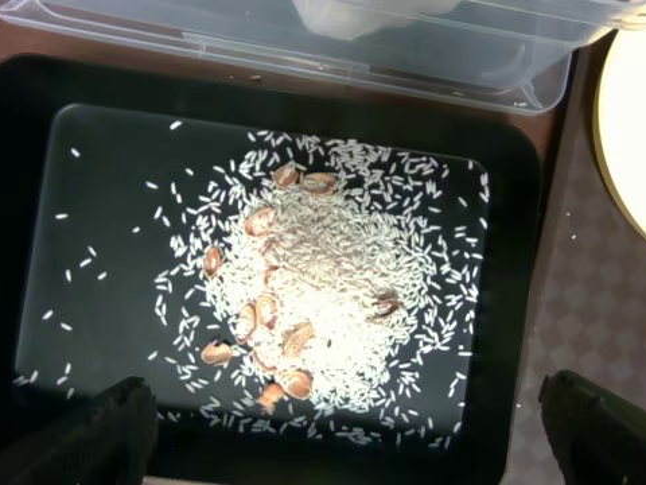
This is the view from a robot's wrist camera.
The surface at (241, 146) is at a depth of 25 centimeters.
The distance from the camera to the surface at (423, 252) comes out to 24 centimeters.
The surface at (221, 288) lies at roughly 24 centimeters from the camera.
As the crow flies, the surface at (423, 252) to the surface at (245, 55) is 15 centimeters.
